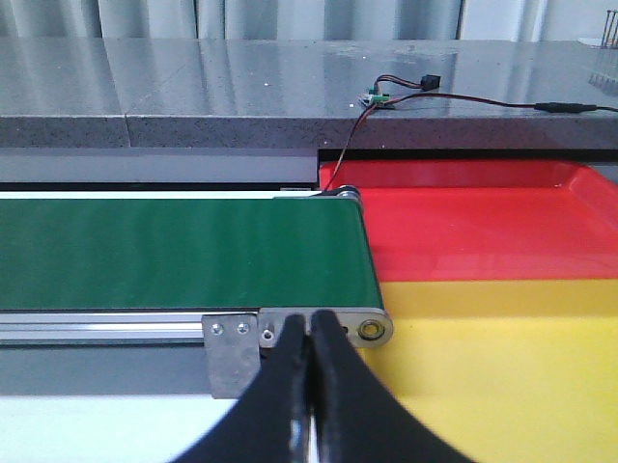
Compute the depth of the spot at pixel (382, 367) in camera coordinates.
approximately 33.5 centimetres
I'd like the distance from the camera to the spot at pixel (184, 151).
approximately 57.3 centimetres
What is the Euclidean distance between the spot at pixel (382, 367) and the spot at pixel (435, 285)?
approximately 7.9 centimetres
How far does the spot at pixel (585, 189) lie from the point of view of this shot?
approximately 55.6 centimetres
